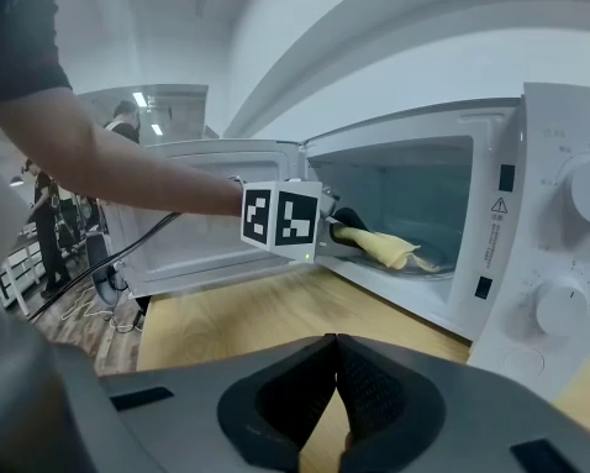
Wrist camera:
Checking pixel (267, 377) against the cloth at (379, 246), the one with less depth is pixel (267, 377).
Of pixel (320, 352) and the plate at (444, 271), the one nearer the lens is pixel (320, 352).
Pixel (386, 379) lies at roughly 57 mm from the camera.
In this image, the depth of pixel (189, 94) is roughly 2170 mm.
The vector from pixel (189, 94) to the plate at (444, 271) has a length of 3299 mm.
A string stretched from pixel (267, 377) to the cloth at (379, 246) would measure 218 mm.
